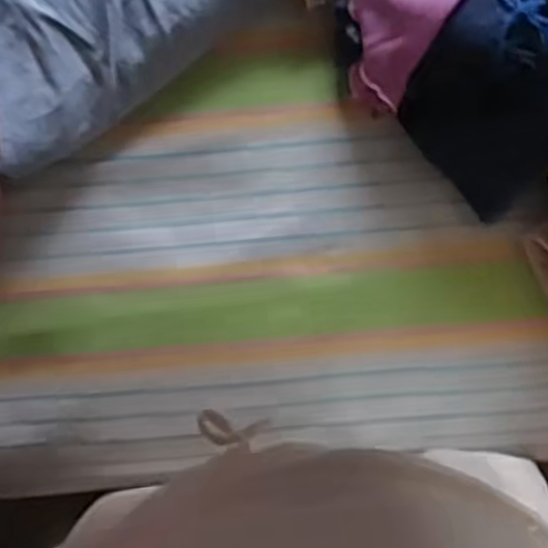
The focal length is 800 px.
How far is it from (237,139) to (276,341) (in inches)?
7.85

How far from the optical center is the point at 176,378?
75.8 centimetres

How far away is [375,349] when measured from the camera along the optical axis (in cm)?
77.9

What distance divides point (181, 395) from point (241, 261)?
0.459ft

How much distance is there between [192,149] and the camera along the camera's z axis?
0.692 m

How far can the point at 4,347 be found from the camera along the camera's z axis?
27.64 inches

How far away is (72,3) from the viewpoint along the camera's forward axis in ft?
2.053

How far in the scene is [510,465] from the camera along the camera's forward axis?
2.337 feet

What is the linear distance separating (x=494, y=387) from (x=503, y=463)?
0.240 feet

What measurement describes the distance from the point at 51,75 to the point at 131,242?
16.4 centimetres

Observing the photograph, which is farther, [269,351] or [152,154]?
[269,351]

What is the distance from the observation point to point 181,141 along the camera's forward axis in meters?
0.689

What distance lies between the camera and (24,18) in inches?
24.84

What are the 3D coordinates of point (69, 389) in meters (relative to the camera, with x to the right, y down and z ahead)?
(-0.185, 0.103, 0.733)

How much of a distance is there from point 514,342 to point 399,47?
0.285m

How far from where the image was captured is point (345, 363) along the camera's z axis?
0.778 metres

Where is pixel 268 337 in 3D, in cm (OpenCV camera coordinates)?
(-0.7, 5.7, 77.3)

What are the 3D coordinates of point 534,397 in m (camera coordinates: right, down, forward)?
(0.221, 0.102, 0.754)

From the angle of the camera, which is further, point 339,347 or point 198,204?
point 339,347

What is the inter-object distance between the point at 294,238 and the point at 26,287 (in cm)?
23.8
